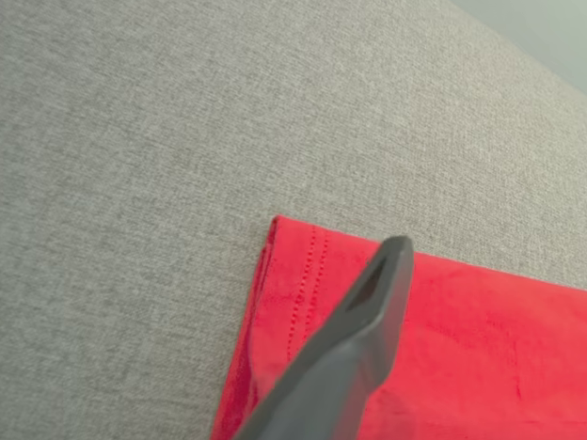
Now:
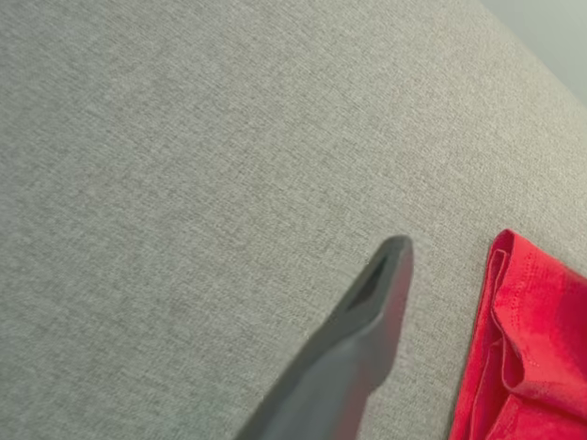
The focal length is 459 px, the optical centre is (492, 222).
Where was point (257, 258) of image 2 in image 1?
[18, 420]
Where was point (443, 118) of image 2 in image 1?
[301, 119]
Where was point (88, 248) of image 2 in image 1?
out of view
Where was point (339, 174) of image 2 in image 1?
[136, 251]
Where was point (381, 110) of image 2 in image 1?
[198, 134]
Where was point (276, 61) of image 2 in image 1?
[11, 106]
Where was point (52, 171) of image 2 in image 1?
out of view
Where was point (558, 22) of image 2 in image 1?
out of view
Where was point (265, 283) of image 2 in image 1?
out of view
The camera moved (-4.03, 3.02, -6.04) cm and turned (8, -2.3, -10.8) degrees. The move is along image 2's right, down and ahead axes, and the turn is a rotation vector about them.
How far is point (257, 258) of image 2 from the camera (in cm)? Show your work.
In image 1: (18, 420)
Lens distortion: too large to triangulate
Depth ~ 17.1 cm
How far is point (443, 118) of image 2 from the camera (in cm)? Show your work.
In image 1: (301, 119)
Lens distortion: small
Without the rotation = (301, 119) rotated by (-8, 2.3, 10.8) degrees = (343, 155)
Parallax in x = 343 - 443 = -100 px
Pixels from centre = 343 - 492 = -149 px
Depth = (focal length * move right - pixels from centre * move ahead) / parallax = (459 * (-4.03) - (-149) * (-6.04)) / (-100) = (-1849.77 - 899.96) / (-100) = -2749.73 / (-100) = 27.5 cm
